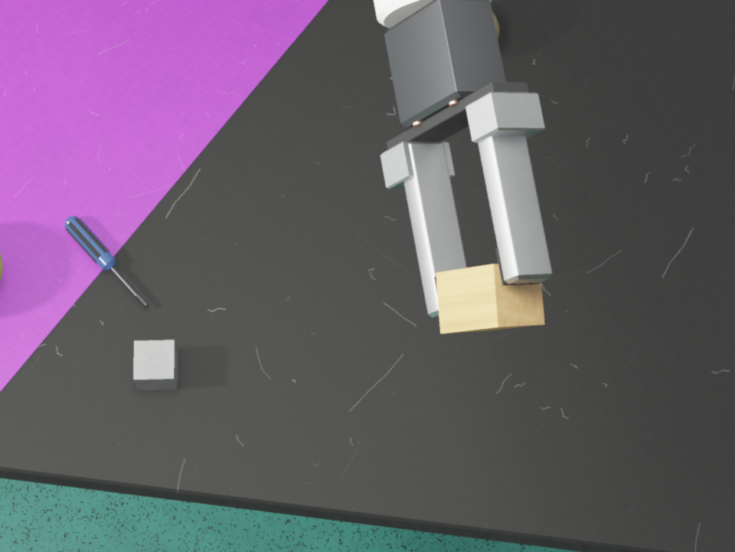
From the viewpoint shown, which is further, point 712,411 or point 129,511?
point 129,511

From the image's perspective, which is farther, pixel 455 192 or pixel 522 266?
pixel 455 192

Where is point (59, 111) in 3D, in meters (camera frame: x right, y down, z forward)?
(-0.220, -0.117, 1.582)

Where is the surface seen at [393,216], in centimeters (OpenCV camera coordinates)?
(1.9, -4.2, 155.6)

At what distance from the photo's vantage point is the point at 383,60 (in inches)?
62.75

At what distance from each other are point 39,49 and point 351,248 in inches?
10.70

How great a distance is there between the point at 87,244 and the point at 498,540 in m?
0.348

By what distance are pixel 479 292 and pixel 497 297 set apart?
14 mm

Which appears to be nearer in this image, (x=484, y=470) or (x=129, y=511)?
(x=484, y=470)

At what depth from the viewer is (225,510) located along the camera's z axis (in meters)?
2.360

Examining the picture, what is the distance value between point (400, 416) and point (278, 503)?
0.334 feet

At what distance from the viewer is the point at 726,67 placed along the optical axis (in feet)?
5.220

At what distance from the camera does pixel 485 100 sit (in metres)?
1.126

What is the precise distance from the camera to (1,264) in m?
1.513

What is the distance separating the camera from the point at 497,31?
1.568 m

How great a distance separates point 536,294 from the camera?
1139 millimetres

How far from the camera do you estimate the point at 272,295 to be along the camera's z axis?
5.046 feet
